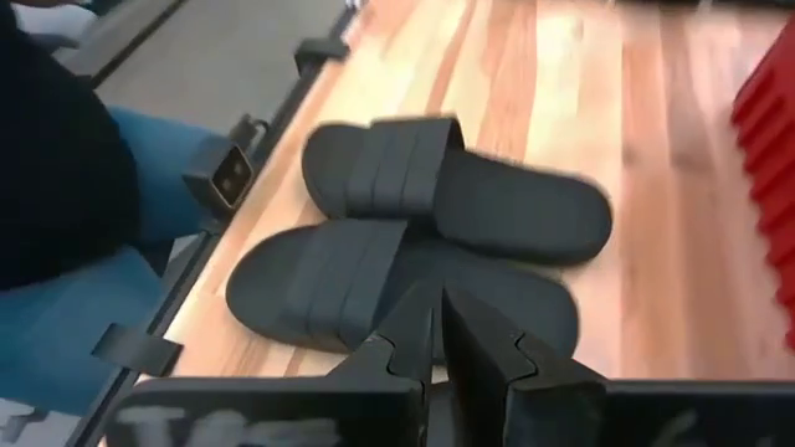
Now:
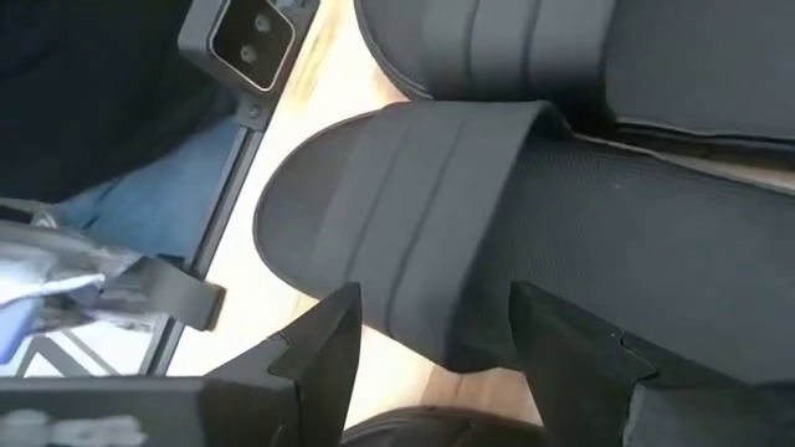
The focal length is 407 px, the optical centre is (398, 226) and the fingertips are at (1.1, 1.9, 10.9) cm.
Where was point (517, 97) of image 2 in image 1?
[396, 217]
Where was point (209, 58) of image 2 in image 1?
[206, 185]
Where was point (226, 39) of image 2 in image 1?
[218, 173]
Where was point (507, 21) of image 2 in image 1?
[392, 181]
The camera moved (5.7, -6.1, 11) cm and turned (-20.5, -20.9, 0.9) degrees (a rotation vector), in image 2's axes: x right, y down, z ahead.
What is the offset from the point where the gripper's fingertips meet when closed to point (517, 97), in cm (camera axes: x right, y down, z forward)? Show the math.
Match in image 1: (396, 217)
Lens distortion: small
Corrected for the turn = (396, 217) rotated by (20.5, 20.9, -0.9) degrees = (558, 54)
Parallax in y = 54 - 97 = -43 px
Pixels from centre = 54 - 226 = -172 px
Depth = (focal length * move down - pixels from centre * move ahead) / parallax = (407 * (-6.1) - (-172) * 11) / (-43) = (-2482.7 - (-1892)) / (-43) = -590.7 / (-43) = 13.7 cm
Right of the camera = (x - centre x) * depth / focal length = (517 - 398) * 13.7 / 407 = 4.0 cm
Down from the camera = (y - centre y) * depth / focal length = (97 - 226) * 13.7 / 407 = -4.3 cm
From the fingertips = (right, down, depth) - fingertips = (4.0, -4.3, 13.7) - (1.1, 1.9, 10.9) = (2.9, -6.2, 2.8) cm
Between the fingers? no
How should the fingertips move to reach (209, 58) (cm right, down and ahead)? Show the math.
Match in image 1: (206, 185)
Lens distortion: small
Corrected for the turn = (206, 185) rotated by (20.5, 20.9, -0.9) degrees = (356, 38)
Parallax in x = 356 - 209 = 147 px
Pixels from centre = 356 - 398 = -42 px
Depth = (focal length * move right - pixels from centre * move ahead) / parallax = (407 * 5.7 - (-42) * 11) / 147 = (2319.9 - (-462)) / 147 = 2781.9 / 147 = 18.9 cm
Right of the camera: about -8.9 cm
Down from the camera: about -7.9 cm
From the fingertips = (right, down, depth) - fingertips = (-8.9, -7.9, 18.9) - (1.1, 1.9, 10.9) = (-10.0, -9.8, 8.0) cm
Between the fingers? no
